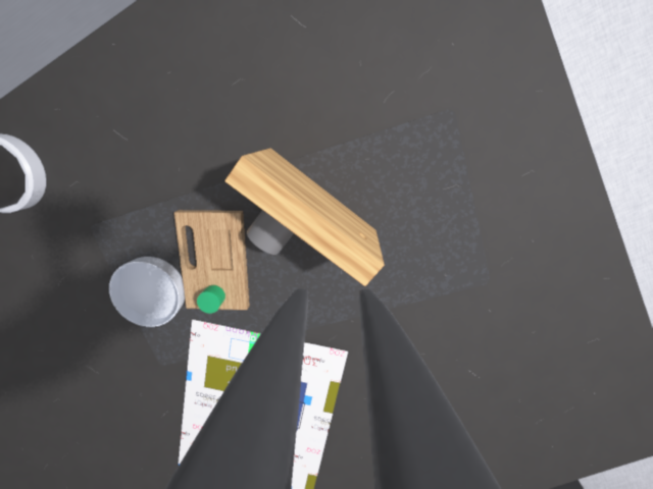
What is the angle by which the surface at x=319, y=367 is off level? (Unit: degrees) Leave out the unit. 0
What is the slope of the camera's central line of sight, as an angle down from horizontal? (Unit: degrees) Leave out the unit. 72
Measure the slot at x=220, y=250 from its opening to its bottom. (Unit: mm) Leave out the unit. 6
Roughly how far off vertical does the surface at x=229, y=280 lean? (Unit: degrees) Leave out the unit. 90
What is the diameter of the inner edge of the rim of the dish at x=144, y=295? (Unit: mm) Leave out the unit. 86
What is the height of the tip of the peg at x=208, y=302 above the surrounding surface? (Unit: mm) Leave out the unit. 21
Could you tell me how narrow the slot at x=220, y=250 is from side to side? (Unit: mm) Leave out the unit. 28
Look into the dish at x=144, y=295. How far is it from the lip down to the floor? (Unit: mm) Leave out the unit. 18
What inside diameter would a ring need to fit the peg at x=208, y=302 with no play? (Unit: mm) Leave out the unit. 28
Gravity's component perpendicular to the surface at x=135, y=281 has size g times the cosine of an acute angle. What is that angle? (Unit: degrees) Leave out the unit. 0
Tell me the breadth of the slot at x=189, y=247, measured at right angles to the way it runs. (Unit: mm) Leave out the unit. 15
